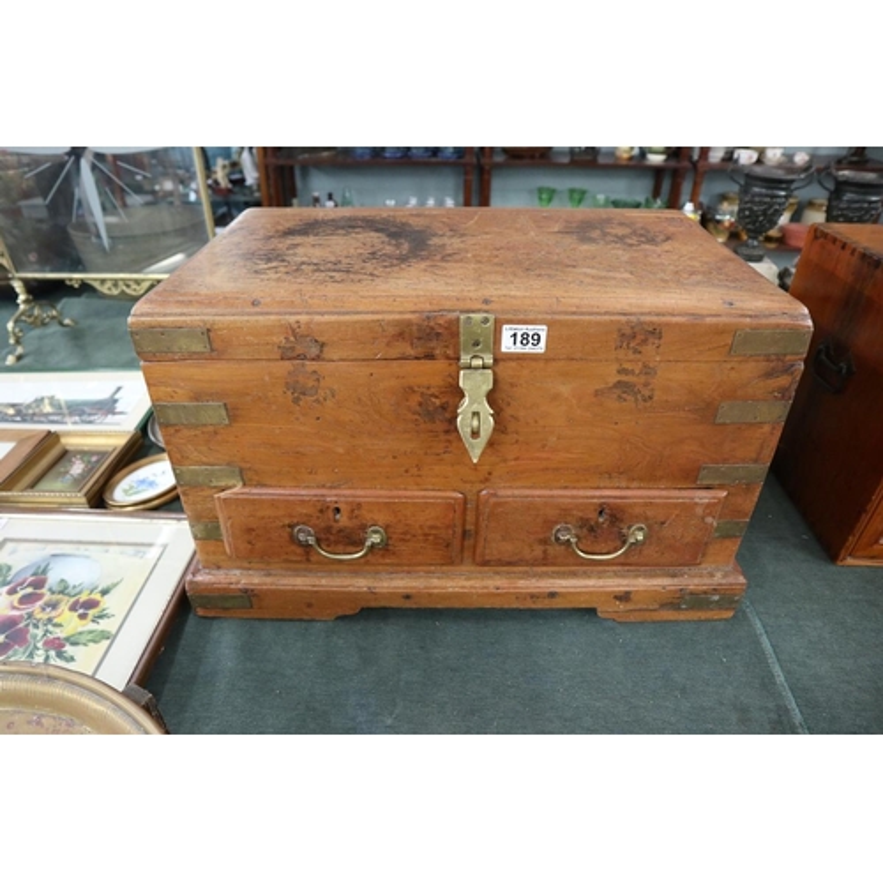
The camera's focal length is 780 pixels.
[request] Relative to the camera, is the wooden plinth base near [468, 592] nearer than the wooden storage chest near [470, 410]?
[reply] No.
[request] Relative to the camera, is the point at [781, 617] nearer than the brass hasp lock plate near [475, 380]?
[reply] No.
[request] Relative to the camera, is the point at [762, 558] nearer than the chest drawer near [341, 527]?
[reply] No.
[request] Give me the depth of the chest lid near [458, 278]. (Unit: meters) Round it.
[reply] I'd say 0.75 m.
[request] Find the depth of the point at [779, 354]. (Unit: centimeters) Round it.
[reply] About 72 cm.
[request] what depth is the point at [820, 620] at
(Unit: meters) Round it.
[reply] Depth: 0.89 m.
